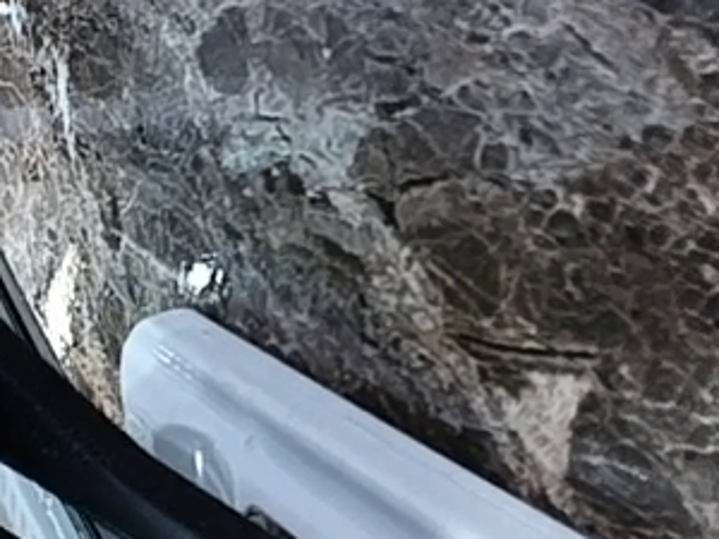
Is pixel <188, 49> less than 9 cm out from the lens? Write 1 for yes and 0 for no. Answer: 0
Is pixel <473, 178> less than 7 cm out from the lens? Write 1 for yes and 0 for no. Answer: 0
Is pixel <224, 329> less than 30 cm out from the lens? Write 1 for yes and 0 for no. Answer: 1
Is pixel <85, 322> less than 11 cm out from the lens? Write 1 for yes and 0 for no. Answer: 0
